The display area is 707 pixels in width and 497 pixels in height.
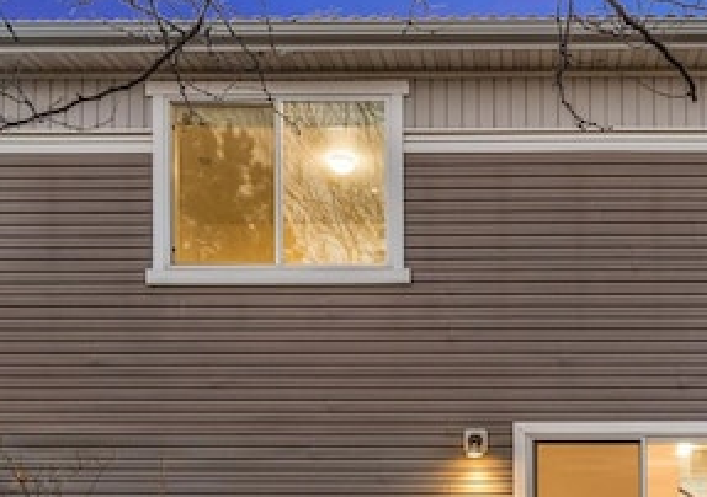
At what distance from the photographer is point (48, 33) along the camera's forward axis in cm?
622

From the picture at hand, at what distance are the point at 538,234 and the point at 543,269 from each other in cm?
26

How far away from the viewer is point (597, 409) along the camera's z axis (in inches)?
212

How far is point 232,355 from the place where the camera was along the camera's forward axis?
6010 millimetres

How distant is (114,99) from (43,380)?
2143mm

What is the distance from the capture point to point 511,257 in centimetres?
574

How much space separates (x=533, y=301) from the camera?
18.5ft

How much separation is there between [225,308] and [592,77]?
3222 millimetres

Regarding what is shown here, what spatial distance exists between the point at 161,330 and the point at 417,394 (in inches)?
77.0

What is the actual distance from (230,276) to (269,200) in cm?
66

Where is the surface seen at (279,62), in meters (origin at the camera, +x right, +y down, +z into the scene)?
(-0.48, -1.32, 6.15)

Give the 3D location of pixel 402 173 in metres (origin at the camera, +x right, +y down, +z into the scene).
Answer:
(0.39, -0.54, 5.99)

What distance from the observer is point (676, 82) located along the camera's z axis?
5.78 metres

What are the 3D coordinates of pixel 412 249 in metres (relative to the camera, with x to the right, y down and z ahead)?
(0.46, 0.02, 5.88)

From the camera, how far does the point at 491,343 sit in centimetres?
564

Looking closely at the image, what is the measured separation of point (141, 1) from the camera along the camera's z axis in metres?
3.58

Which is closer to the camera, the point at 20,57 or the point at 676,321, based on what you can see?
the point at 676,321

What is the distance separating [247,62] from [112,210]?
149 cm

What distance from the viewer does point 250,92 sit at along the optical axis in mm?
6312
